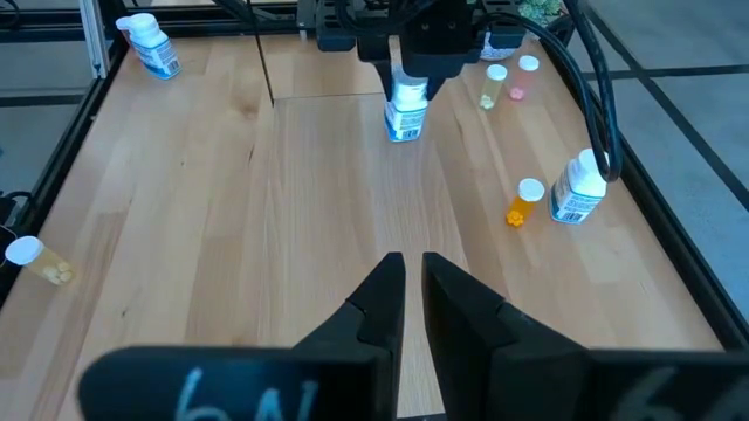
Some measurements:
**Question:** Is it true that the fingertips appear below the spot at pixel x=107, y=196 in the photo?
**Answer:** Yes.

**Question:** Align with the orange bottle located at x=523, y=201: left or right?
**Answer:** My answer: right.

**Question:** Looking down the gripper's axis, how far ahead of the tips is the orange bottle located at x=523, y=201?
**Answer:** About 28.6 centimeters along the axis.

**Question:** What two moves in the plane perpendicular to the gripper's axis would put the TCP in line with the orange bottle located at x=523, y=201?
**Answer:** Go 15.2 centimeters right and 8.0 centimeters down.

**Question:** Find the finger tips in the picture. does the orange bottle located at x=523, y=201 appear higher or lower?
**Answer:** In the picture, the orange bottle located at x=523, y=201 appears higher than the finger tips.

